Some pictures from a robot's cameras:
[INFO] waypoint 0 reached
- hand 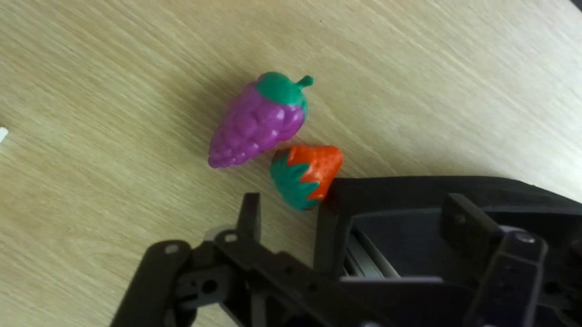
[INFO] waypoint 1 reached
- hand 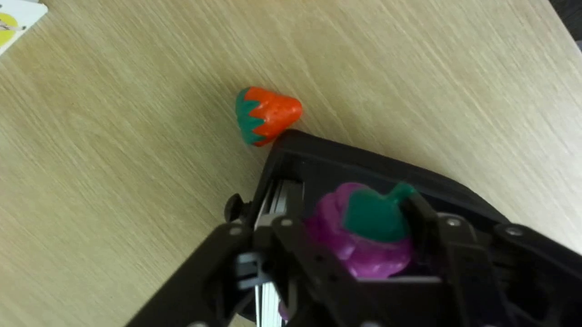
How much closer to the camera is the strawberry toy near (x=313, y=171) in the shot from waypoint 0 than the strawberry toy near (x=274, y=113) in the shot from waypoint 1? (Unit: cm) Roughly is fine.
3cm
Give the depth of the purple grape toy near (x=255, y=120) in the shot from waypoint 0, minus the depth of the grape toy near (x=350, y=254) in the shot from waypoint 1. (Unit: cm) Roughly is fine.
6cm
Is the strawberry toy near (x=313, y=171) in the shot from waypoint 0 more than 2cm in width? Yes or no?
Yes
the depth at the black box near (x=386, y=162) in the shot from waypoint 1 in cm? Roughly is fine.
Roughly 26cm
